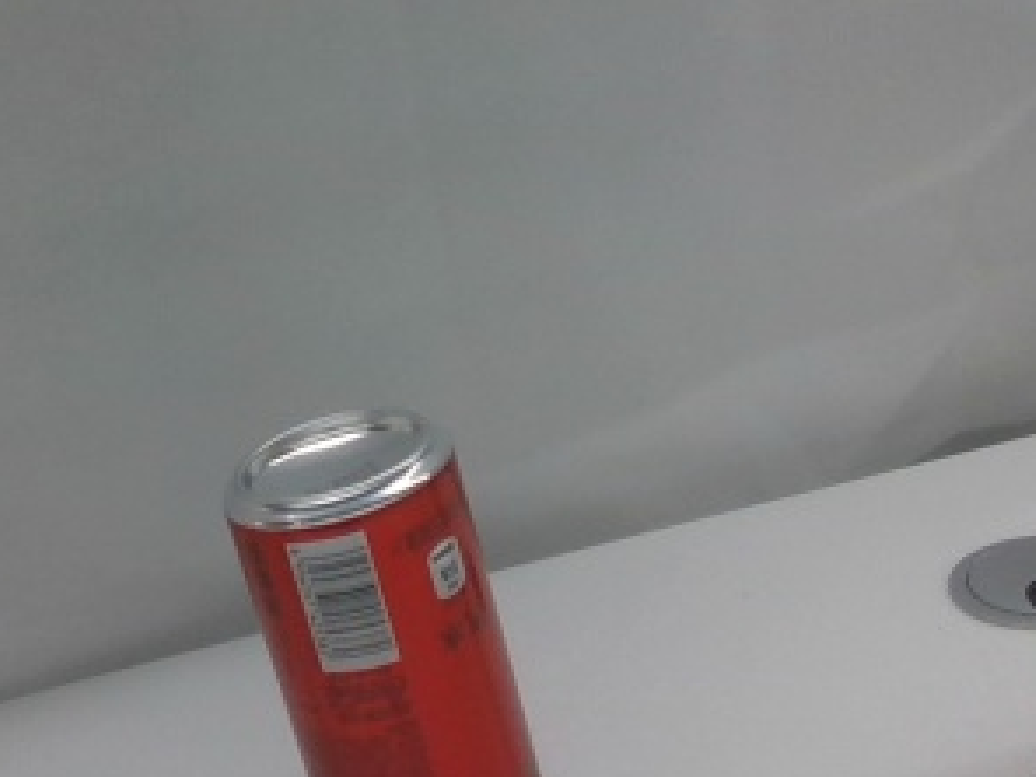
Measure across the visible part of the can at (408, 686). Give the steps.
Actual span: about 5.1 cm
Opposite edges: (291, 718), (508, 659)
Apparent span = sqrt((508 - 291)^2 + (718 - 659)^2) = 225 px
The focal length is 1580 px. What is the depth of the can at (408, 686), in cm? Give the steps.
Depth = focal length * actual span / apparent span = 1580 * 5.1 / 225 = 35.8 cm
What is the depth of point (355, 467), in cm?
34.9
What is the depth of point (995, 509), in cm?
54.7
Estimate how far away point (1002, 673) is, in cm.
45.8
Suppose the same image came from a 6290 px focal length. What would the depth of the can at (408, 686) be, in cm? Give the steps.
Depth = focal length * actual span / apparent span = 6290 * 5.1 / 225 = 142.6 cm
